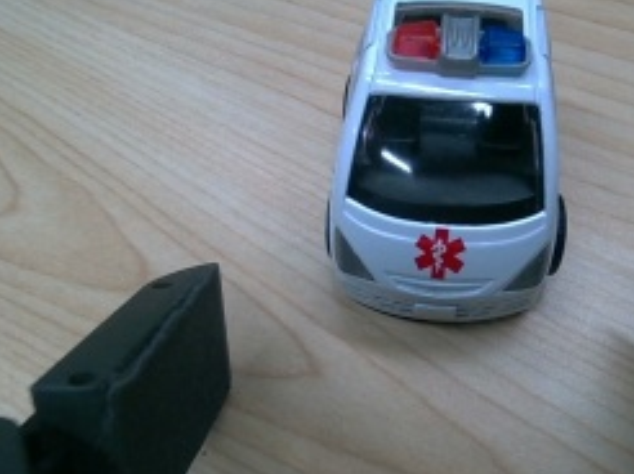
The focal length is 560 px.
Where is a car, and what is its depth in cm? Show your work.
Position in the image: (447, 217)
Endpoints: (341, 136), (555, 136)
Span in the image = 555 - 341 = 214 px
Real span ~ 3.4 cm
Depth = focal length * real span / span in the image = 560 * 3.4 / 214 = 8.9 cm
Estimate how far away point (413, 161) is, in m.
0.093
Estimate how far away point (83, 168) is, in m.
0.127
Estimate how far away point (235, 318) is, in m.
0.110
